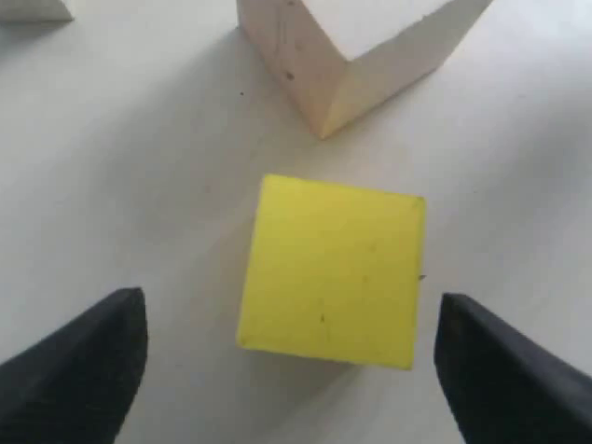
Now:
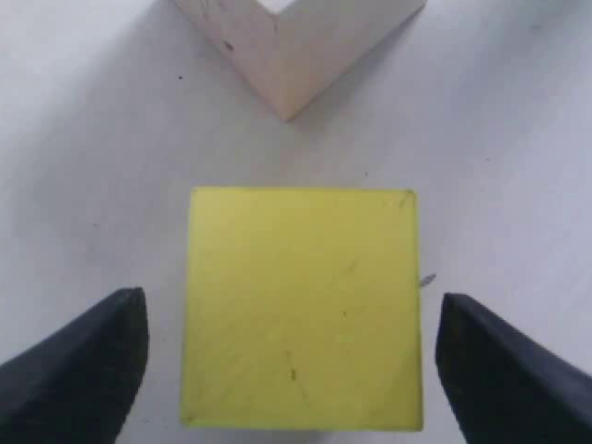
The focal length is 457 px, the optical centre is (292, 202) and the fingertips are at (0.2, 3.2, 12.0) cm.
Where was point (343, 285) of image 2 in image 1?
[365, 259]
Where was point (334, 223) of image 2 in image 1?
[364, 213]
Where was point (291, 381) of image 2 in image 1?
[320, 322]
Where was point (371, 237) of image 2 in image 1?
[389, 227]
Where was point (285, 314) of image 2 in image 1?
[321, 274]
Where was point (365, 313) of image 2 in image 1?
[380, 281]
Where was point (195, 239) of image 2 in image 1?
[262, 211]
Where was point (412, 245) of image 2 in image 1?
[419, 235]
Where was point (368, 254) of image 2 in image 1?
[386, 239]
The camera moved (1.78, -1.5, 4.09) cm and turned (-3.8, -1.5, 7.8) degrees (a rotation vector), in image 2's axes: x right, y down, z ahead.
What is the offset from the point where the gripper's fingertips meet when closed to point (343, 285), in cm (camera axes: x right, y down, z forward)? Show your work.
In image 1: (365, 259)
Lens distortion: small
Without the rotation = (365, 259) rotated by (3.8, 1.5, -7.8) degrees = (382, 217)
Disparity in y = 217 - 285 = -68 px
Pixels from centre = 217 - 202 = 15 px
Depth = (focal length · move down - pixels from centre · move ahead) / disparity = (457 · (-1.5) - 15 · 4.09) / (-68) = (-685.5 - 61.35) / (-68) = -746.85 / (-68) = 11.0 cm
Right of the camera = (x - centre x) · depth / focal length = (343 - 292) · 11.0 / 457 = 1.2 cm
Down from the camera = (y - centre y) · depth / focal length = (285 - 202) · 11.0 / 457 = 2.0 cm
From the fingertips = (right, down, depth) - fingertips = (1.2, 2.0, 11.0) - (0.2, 3.2, 12.0) = (1.0, -1.2, -1.0) cm
Would closing now pinch that exact spot? maybe
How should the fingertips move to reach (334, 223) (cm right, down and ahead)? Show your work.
In image 1: (364, 213)
Lens distortion: small
Without the rotation = (364, 213) rotated by (3.8, 1.5, -7.8) degrees = (375, 172)
Disparity in y = 172 - 223 = -51 px
Pixels from centre = 172 - 202 = -30 px
Depth = (focal length · move down - pixels from centre · move ahead) / disparity = (457 · (-1.5) - (-30) · 4.09) / (-51) = (-685.5 - (-122.7)) / (-51) = -562.8 / (-51) = 11.0 cm
Right of the camera = (x - centre x) · depth / focal length = (334 - 292) · 11.0 / 457 = 1.0 cm
Down from the camera = (y - centre y) · depth / focal length = (223 - 202) · 11.0 / 457 = 0.5 cm
From the fingertips = (right, down, depth) - fingertips = (1.0, 0.5, 11.0) - (0.2, 3.2, 12.0) = (0.8, -2.7, -1.0) cm
Would closing now pinch that exact spot? no
